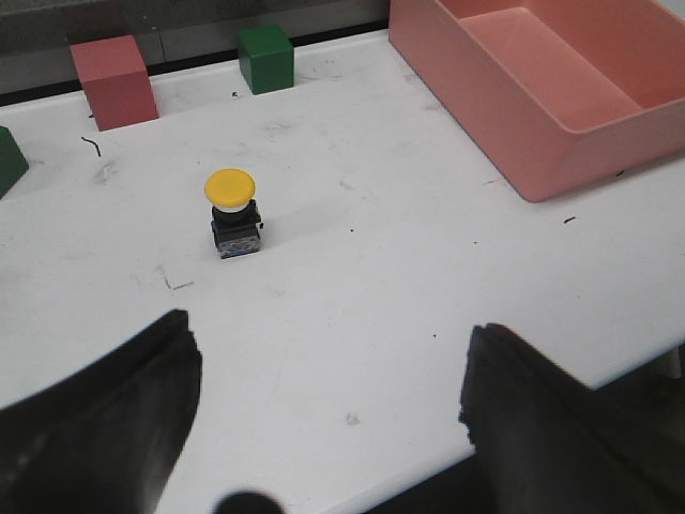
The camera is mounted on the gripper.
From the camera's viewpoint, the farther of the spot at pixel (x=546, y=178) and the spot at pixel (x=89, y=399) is the spot at pixel (x=546, y=178).
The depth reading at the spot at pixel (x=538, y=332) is 42.6 centimeters.
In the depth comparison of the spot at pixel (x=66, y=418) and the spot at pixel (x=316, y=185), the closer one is the spot at pixel (x=66, y=418).
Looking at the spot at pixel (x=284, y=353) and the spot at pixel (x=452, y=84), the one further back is the spot at pixel (x=452, y=84).
